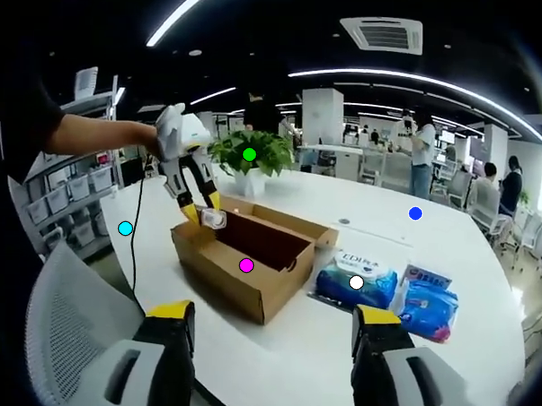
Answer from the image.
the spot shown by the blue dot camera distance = 66.1 cm
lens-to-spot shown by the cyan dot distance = 59.9 cm
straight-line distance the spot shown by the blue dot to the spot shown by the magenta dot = 74.4 cm
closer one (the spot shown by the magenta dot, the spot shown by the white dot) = The spot shown by the white dot
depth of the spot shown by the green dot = 76.9 cm
